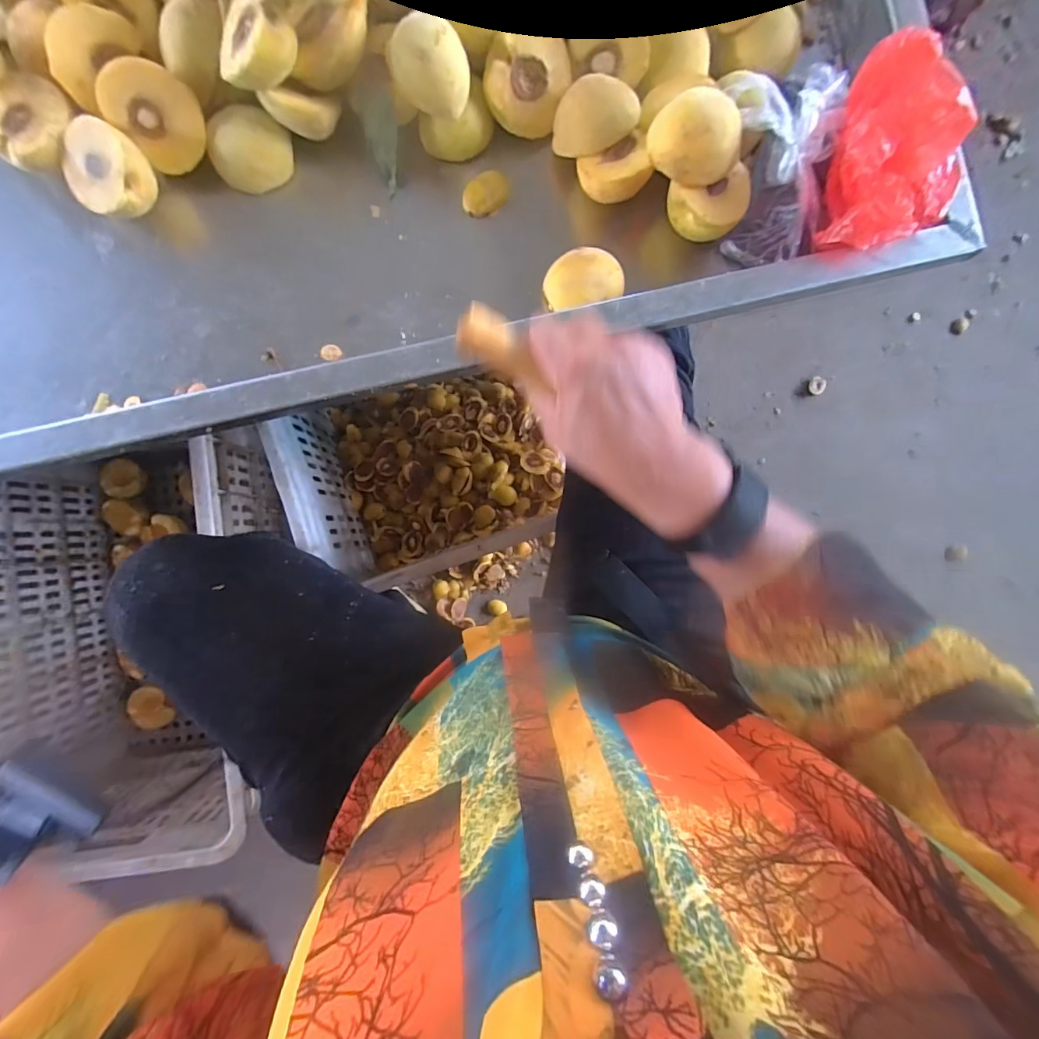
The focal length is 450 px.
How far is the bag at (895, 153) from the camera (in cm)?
32.7
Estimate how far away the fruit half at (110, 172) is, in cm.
35.5
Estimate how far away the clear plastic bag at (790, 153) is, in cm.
35.3
